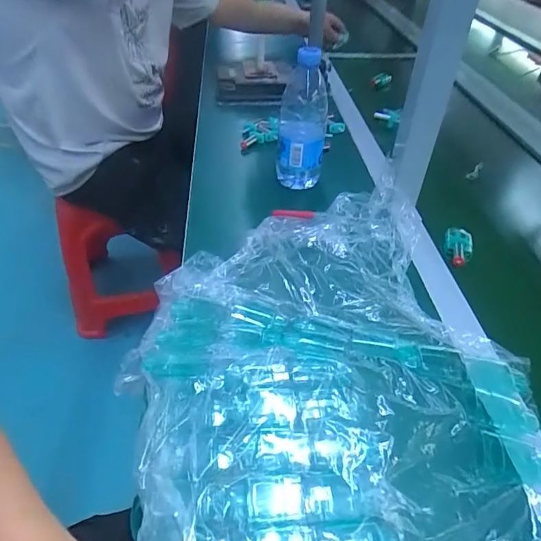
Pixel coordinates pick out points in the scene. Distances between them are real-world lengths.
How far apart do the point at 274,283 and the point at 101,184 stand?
693 mm

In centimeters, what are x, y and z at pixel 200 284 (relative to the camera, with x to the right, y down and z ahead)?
(-8.0, 1.6, 49.6)

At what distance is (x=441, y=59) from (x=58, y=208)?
100.5 cm

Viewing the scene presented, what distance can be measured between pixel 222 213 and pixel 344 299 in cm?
59.6

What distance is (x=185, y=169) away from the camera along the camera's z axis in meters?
1.001

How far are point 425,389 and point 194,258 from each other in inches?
10.95

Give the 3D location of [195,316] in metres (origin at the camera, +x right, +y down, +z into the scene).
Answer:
(-0.078, 0.048, 0.454)

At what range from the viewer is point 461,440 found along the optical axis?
376mm

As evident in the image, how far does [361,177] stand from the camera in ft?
3.103

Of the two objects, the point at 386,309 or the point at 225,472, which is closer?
the point at 225,472

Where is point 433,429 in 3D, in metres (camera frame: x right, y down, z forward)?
(0.141, 0.137, 0.378)

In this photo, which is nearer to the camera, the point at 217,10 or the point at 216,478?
the point at 216,478

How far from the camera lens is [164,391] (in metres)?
0.381

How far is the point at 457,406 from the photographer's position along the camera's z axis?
396 millimetres

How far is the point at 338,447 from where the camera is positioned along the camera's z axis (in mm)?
355

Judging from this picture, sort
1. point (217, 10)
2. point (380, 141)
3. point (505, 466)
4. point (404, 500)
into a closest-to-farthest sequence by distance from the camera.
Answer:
point (404, 500), point (505, 466), point (380, 141), point (217, 10)

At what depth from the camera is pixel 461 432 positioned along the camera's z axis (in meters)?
0.381

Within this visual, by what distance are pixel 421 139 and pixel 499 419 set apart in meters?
0.373

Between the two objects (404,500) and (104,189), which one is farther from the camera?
(104,189)

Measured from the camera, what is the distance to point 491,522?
1.086 feet

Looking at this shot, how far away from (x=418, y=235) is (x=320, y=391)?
24.0 cm

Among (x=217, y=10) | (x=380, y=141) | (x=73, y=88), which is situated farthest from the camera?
(x=217, y=10)

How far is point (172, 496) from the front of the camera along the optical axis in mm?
327
